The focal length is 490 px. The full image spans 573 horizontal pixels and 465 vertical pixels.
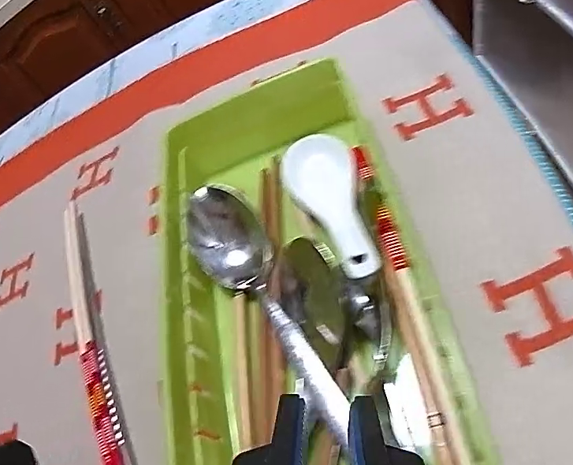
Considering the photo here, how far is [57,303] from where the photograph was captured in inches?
12.81

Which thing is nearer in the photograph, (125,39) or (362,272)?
(362,272)

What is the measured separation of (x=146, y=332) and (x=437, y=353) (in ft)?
0.553

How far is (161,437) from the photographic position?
0.756ft

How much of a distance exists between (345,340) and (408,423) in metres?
0.045

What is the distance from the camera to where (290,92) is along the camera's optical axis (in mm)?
294

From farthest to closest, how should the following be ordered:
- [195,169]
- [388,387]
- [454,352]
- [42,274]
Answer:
1. [42,274]
2. [195,169]
3. [388,387]
4. [454,352]

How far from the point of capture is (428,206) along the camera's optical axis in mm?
247

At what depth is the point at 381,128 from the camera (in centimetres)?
29.5

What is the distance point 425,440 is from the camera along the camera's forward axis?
0.176 m

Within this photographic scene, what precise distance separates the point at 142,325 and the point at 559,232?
9.27 inches

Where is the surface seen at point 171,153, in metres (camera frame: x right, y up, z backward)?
(-0.072, 0.050, -0.294)

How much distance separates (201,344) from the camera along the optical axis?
0.230 metres

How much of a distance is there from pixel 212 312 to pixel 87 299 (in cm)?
11.3

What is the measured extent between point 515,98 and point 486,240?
922mm

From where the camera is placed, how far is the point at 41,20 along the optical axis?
0.896 m

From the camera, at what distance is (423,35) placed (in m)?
0.326

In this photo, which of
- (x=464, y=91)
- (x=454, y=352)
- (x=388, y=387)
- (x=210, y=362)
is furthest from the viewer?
(x=464, y=91)

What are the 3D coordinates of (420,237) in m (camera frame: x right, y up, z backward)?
(0.067, -0.002, -0.238)

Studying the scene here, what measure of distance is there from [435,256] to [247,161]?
147 mm

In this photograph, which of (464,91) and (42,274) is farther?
(42,274)

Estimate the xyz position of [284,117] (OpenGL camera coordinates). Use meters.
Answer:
(-0.002, 0.074, -0.306)
